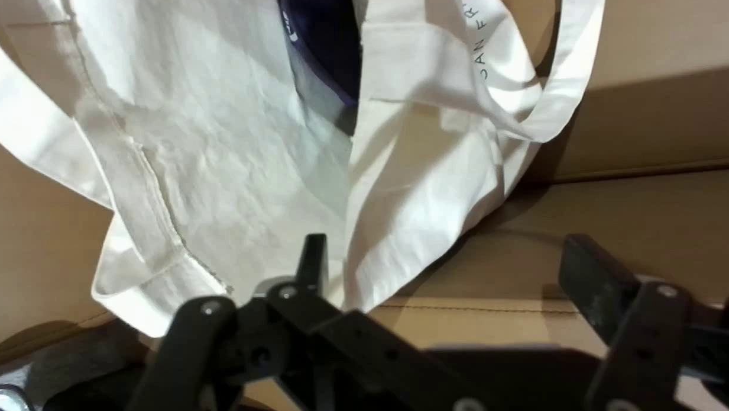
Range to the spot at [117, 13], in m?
0.252 m.
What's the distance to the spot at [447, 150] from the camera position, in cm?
23.9 cm.
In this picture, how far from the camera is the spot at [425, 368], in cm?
7.9 cm.
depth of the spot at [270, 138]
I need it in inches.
13.9 in.
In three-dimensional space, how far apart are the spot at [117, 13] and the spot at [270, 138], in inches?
5.3 in.
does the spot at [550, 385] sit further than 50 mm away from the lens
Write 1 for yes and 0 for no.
1
